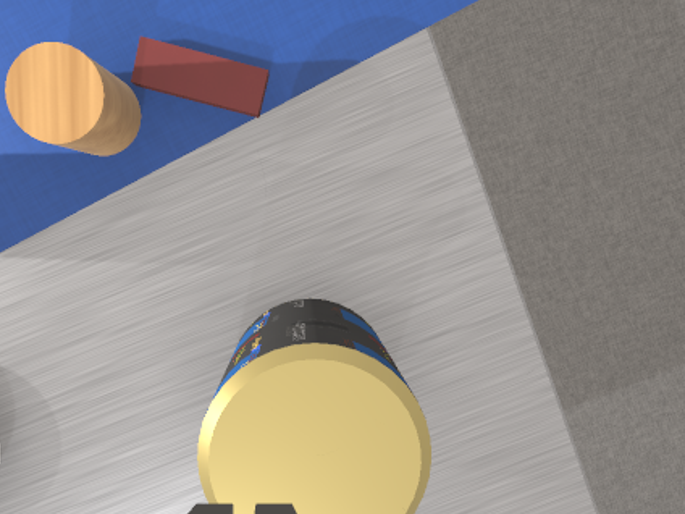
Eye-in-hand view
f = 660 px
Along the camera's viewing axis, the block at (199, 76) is 28.5 cm out.
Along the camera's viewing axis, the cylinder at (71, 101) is 23.8 cm out.
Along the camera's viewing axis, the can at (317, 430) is 19.8 cm out.
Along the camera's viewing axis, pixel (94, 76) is 23.8 cm out.
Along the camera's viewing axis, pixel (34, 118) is 23.7 cm out.
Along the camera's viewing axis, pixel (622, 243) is 127.6 cm out.
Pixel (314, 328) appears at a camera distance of 22.4 cm.
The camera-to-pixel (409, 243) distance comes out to 30.7 cm.
